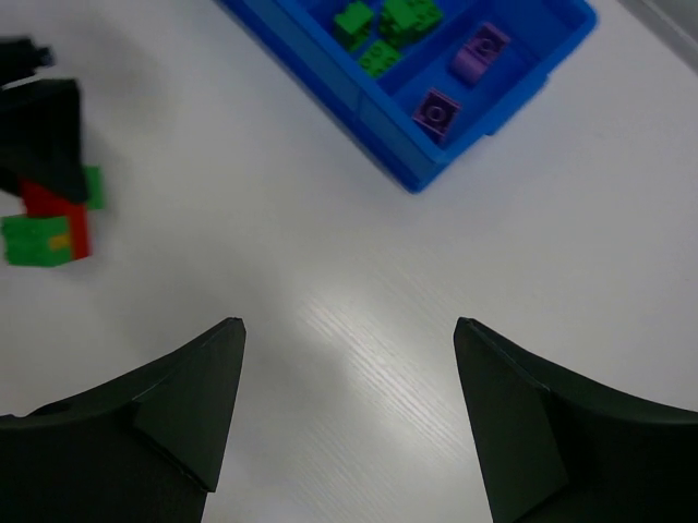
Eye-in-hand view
Q1. If the photo were rotated 180 degrees, would the green lego at (352, 24) be to the left or right of the purple lego at (485, 46)?
A1. right

Q2. To narrow the gap between the purple lego at (485, 46) and the green lego at (352, 24) by nudging only the green lego at (352, 24), which side of the green lego at (352, 24) do you touch, right or left, in the camera's view?
A2. left

